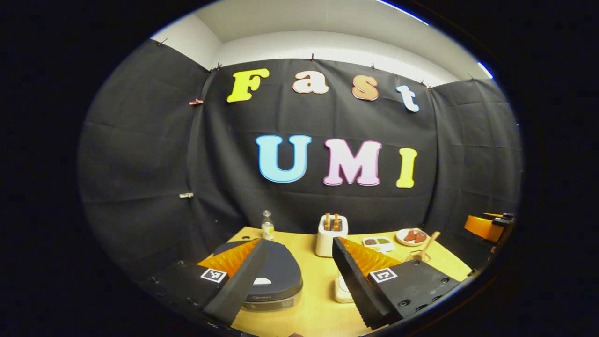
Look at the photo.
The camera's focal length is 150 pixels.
the spot at pixel (388, 75) depth (from camera): 0.745 meters
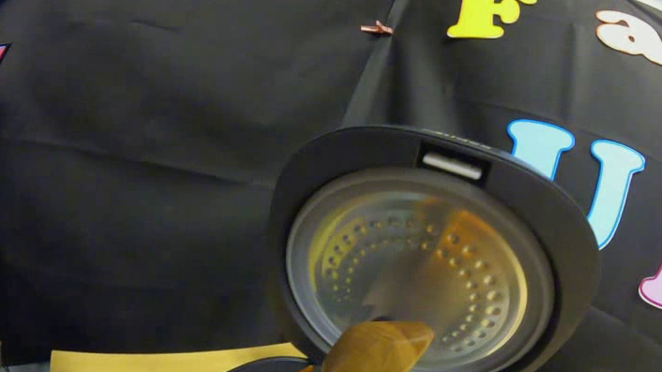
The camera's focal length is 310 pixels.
the spot at pixel (257, 162) depth (from camera): 1.045 meters
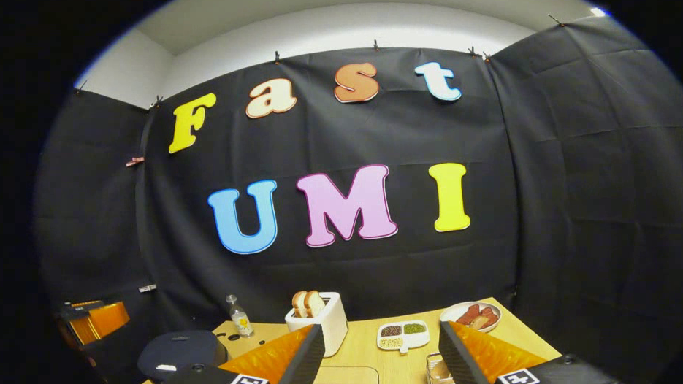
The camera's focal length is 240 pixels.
the chopstick holder at (442, 377) depth (from camera): 0.280 meters
